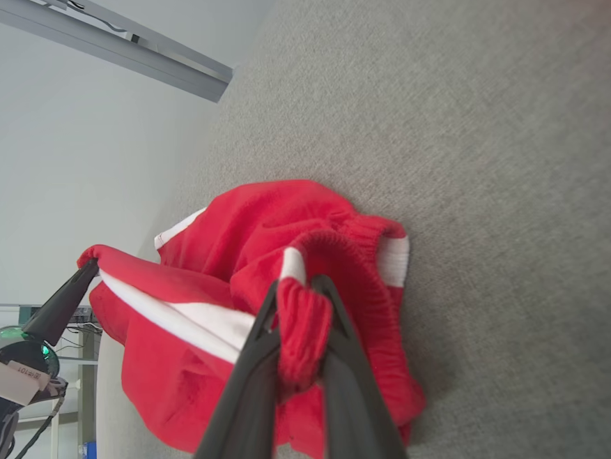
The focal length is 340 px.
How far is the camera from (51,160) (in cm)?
66.1

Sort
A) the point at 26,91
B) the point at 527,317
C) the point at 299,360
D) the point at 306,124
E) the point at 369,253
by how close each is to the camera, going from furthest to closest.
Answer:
the point at 26,91
the point at 306,124
the point at 369,253
the point at 527,317
the point at 299,360

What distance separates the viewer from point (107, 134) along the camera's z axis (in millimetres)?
644

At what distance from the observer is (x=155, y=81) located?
587mm

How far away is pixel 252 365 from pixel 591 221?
9.4 centimetres

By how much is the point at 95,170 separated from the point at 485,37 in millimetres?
766

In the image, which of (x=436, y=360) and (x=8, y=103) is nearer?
(x=436, y=360)

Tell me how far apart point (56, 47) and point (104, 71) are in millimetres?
69

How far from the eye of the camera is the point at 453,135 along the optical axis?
126 mm

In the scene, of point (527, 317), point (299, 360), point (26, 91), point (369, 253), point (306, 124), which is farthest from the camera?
point (26, 91)

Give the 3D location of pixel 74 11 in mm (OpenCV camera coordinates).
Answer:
(-321, -302, 480)

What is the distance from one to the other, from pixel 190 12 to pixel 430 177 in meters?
0.538

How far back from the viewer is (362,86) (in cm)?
16.9

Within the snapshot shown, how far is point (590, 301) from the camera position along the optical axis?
8.8 centimetres

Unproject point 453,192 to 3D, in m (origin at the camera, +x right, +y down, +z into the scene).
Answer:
(0.051, -0.013, 0.122)

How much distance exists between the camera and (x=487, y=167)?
4.52 inches

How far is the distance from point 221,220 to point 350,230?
0.108m

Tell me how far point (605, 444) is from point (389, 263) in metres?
0.078

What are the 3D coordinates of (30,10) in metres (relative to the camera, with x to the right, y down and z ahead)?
(-0.372, -0.297, 0.463)

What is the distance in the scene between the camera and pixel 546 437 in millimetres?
89

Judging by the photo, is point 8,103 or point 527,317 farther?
point 8,103

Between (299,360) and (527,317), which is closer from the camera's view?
(299,360)

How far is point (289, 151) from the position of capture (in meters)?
0.208
